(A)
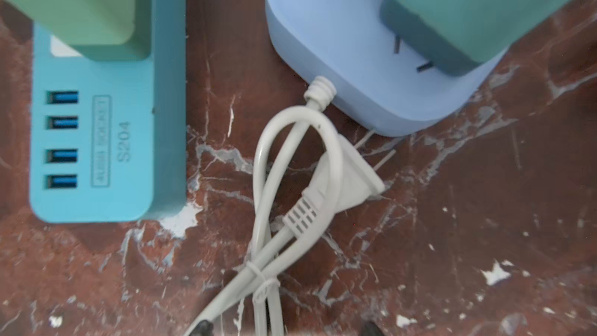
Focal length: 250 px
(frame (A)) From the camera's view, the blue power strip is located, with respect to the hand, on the left.
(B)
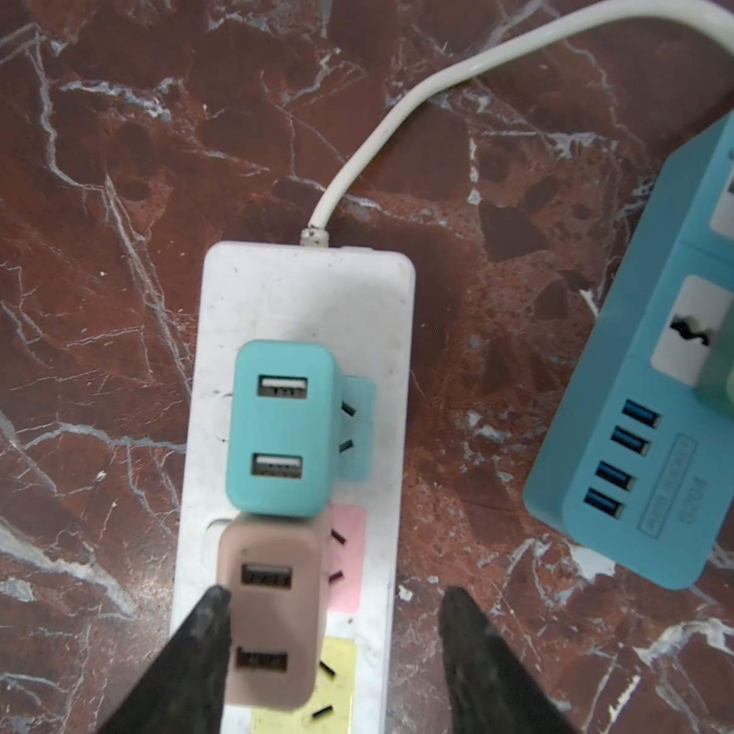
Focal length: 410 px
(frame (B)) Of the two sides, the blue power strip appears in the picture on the right.
